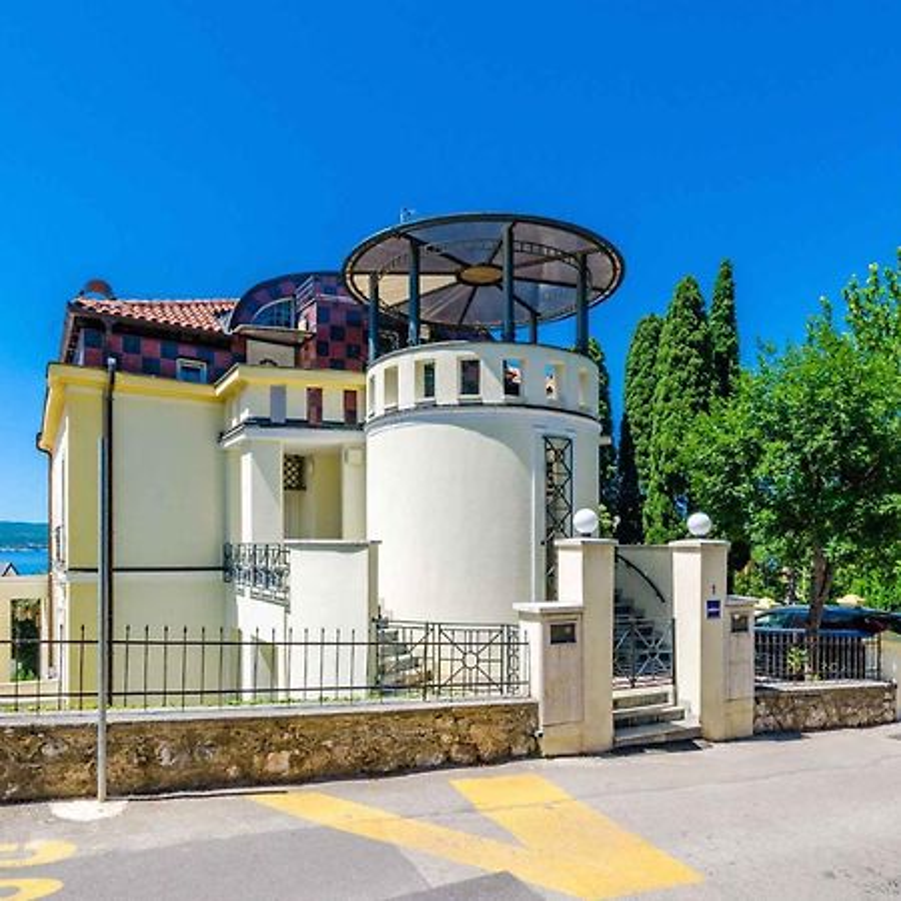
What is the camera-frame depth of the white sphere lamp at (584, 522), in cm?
824.2
